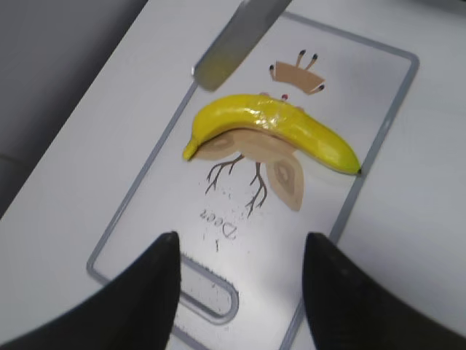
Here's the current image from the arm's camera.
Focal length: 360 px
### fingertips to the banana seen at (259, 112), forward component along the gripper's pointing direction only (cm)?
26 cm

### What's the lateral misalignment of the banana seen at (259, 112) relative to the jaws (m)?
0.02 m right

